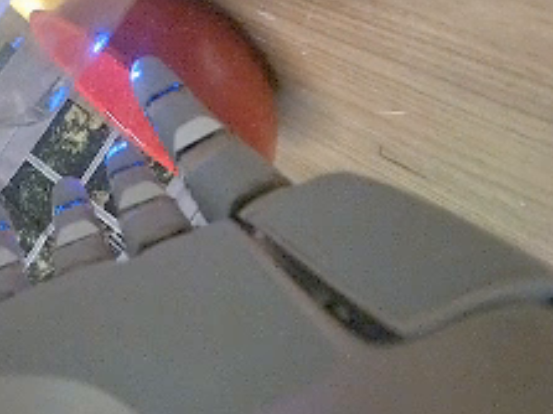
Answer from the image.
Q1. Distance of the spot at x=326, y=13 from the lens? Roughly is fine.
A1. 22 centimeters

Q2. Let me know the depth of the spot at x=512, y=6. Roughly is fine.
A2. 18 centimeters

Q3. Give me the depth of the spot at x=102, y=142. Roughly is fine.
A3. 79 centimeters

